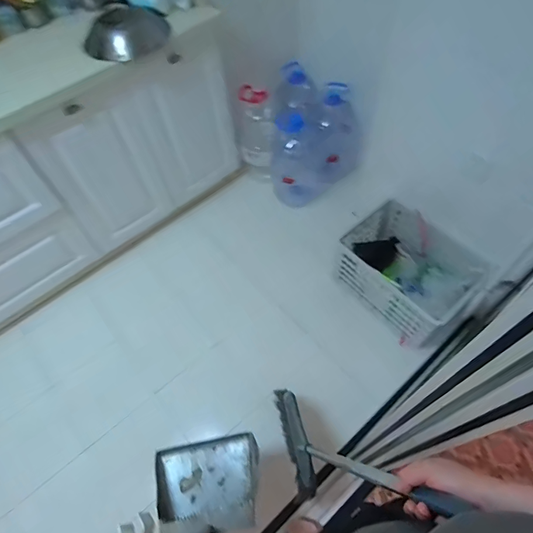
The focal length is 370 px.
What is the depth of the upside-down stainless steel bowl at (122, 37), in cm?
123.9
